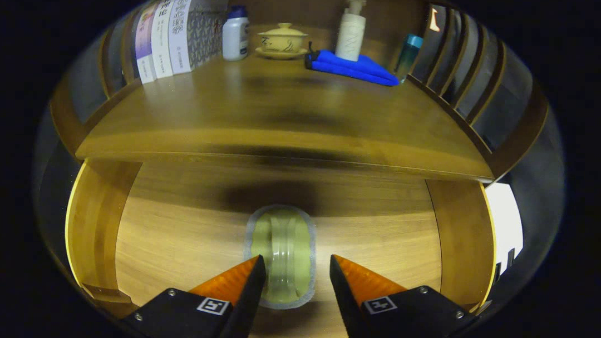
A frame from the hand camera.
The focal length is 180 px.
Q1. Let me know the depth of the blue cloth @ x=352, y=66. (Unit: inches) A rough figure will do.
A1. about 8 in

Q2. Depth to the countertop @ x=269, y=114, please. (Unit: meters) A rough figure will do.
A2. about 0.14 m

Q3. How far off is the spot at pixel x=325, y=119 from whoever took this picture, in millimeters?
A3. about 141 mm

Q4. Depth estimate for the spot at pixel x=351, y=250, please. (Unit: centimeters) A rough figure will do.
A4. about 18 cm

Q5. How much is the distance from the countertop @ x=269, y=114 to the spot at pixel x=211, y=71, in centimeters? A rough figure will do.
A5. about 16 cm

